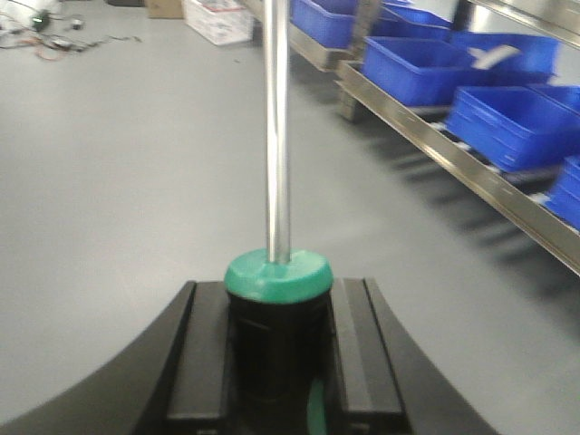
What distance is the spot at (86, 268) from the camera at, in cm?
The spot at (86, 268) sits about 144.8cm away.
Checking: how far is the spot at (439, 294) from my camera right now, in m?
Depth: 1.511m.
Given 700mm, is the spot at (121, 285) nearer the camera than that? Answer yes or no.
No.
